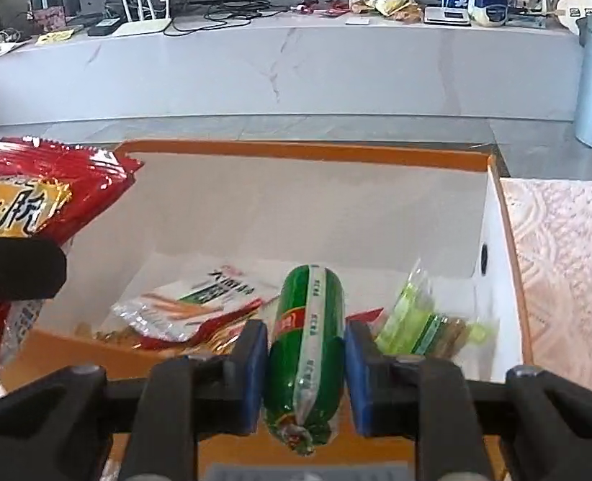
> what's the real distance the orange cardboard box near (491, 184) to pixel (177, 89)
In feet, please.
5.1
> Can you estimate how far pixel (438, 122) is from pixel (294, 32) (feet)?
1.8
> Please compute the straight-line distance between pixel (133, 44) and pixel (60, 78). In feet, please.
1.1
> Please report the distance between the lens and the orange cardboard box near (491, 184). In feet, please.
1.2
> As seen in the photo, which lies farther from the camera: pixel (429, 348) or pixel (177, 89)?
pixel (177, 89)
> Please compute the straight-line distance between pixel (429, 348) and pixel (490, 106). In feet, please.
4.9
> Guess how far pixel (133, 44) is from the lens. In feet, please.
5.4
